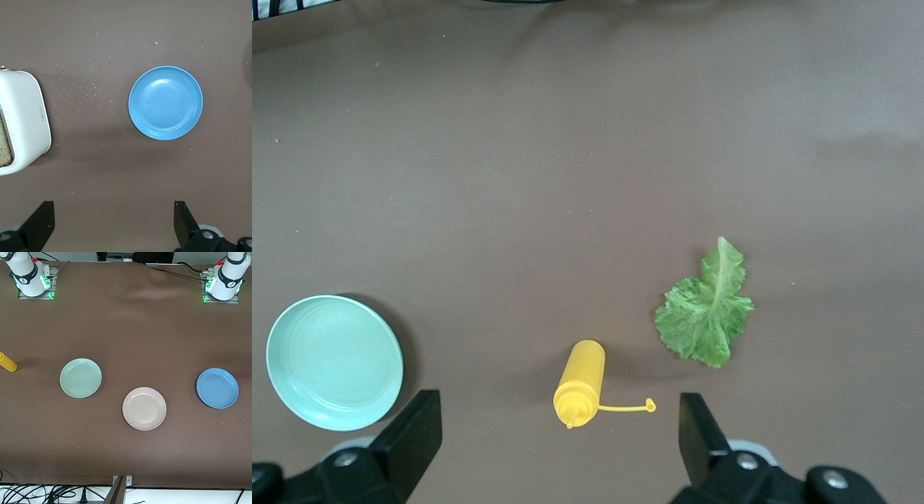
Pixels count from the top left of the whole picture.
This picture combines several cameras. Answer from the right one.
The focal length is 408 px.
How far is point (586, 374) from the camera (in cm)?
44.7
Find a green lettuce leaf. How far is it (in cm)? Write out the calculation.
Position in the image: (705, 309)
Opposite edges: (673, 351), (745, 276)
Size in pixels = sqrt((745 - 673)**2 + (351 - 276)**2) = 104 px
Actual size ~ 13.6 cm
Depth = focal length * actual size / size in pixels = 408 * 13.6 / 104 = 53.4 cm
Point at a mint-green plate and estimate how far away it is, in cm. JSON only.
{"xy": [335, 363], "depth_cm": 58.1}
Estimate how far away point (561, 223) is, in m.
0.537
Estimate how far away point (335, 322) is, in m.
0.571
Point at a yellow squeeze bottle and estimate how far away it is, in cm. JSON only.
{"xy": [580, 381], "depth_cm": 42.6}
